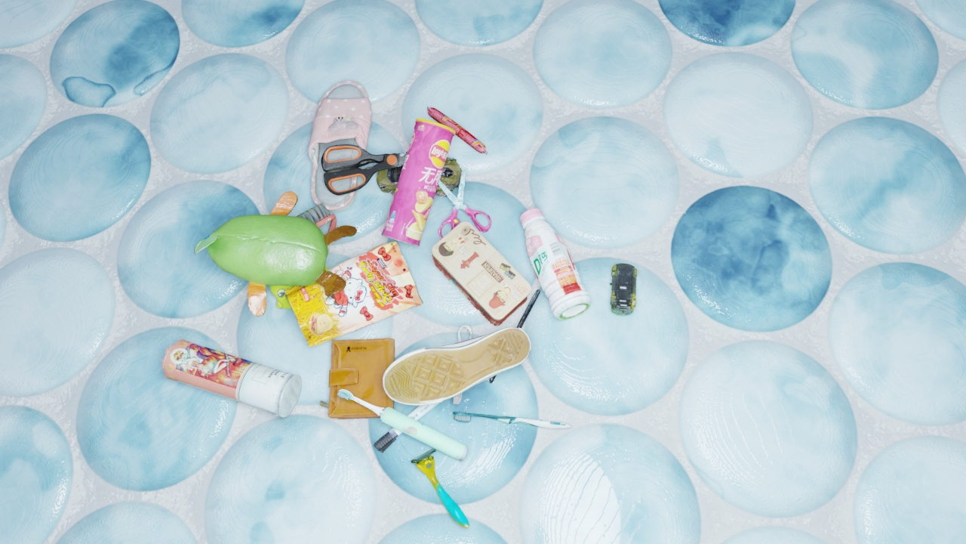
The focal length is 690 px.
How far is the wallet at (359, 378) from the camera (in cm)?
113.9
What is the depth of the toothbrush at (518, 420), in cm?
110.6
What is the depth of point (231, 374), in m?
1.093
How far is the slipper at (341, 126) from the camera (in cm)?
128.6
